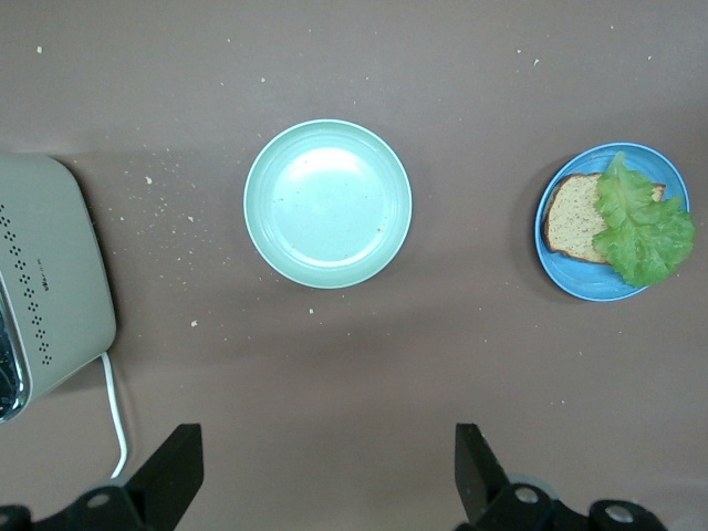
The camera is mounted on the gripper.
If the end effector travels 26 cm straight along where it's pointed, does it stop short of the blue plate at x=328, y=204?
Answer:
Yes
L/R offset to the blue plate at x=328, y=204 from the tips? (Unit: cm) No need to be exact.
Answer:
Close to 3 cm to the left.
In this wrist-cam shot, should you move up or down to point straight at the blue plate at x=328, y=204?
Answer:
The answer is up.
